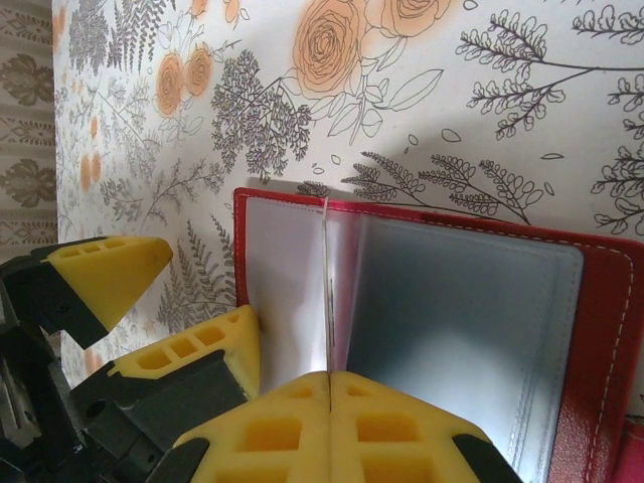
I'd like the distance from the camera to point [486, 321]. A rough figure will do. 110mm
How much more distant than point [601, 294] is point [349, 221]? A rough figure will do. 58mm
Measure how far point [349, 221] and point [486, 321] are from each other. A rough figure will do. 60mm
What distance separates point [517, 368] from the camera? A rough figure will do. 104mm
